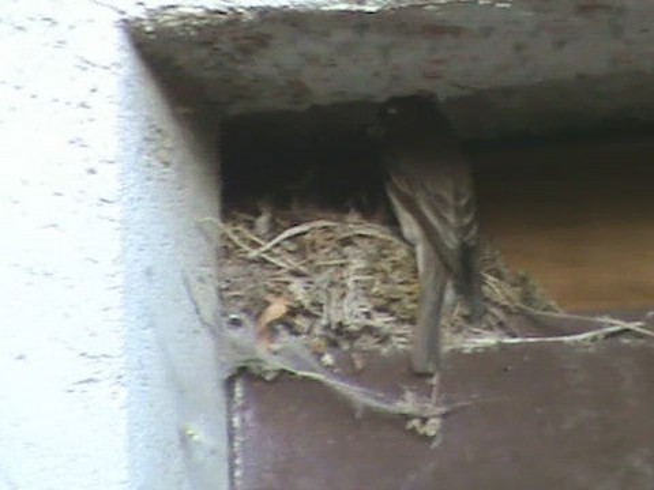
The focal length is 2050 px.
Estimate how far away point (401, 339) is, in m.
1.162
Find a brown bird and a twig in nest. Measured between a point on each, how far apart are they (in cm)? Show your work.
Brown bird: pixel (433, 217), depth ≈ 119.1 cm
Twig in nest: pixel (564, 338), depth ≈ 115.7 cm
Offset in the image plane ≈ 10.1 cm
Depth offset = 119.1 − 115.7 = 3.4 cm
Distance = √(offset in the image plane² + depth offset²) = √(10.1² + 3.4²) = 10.7 cm
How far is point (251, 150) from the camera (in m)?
1.233
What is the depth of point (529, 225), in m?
1.232
